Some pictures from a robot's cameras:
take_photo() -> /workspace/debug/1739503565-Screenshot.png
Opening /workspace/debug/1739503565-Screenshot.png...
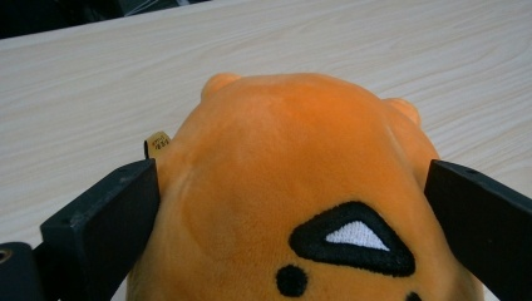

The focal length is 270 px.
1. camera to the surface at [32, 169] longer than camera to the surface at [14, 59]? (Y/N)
N
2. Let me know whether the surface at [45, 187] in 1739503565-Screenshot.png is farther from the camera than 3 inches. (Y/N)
Y
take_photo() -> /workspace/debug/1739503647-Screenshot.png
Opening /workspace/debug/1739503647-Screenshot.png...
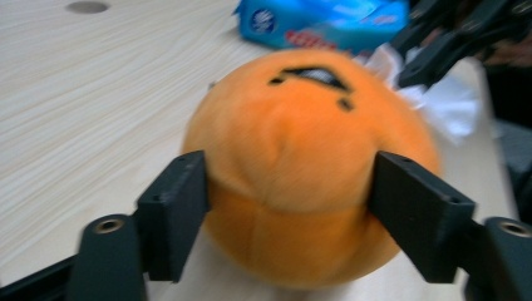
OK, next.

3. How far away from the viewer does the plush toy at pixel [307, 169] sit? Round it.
Maybe 3 inches.
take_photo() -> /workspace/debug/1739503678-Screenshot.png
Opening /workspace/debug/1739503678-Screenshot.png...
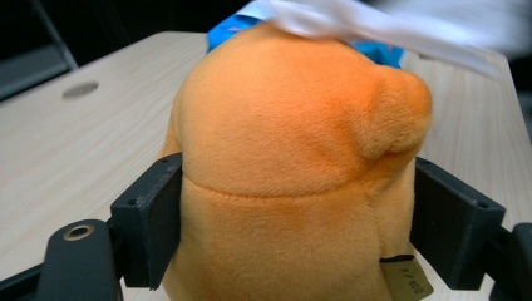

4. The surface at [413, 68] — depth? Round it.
Depth: 13 inches.
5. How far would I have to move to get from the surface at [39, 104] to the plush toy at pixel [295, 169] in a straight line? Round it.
Somewhere around 18 inches.
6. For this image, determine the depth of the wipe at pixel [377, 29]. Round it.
Roughly 4 inches.
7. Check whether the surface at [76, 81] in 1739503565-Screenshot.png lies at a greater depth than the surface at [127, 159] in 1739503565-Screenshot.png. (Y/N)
Y
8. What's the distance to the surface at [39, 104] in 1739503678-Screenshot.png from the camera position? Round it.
15 inches or so.
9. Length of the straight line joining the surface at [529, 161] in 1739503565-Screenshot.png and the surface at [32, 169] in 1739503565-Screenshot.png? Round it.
Around 14 inches.
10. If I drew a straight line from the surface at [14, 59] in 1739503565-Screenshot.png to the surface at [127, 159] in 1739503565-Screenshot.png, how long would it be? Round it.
It comes to 7 inches.
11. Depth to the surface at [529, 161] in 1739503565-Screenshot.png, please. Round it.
Looks like 8 inches.
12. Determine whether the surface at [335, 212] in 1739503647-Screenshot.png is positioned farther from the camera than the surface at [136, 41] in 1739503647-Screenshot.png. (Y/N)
N
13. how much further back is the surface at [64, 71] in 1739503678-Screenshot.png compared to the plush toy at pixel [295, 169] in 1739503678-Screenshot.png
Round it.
It's 65 inches farther away.
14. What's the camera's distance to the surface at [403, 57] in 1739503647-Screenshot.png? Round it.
That's 6 inches.
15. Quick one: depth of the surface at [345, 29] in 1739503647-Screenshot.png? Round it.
I'd estimate 12 inches.
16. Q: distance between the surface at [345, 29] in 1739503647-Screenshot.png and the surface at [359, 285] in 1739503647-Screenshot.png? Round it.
Around 10 inches.
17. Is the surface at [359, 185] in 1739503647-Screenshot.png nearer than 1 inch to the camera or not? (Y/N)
N
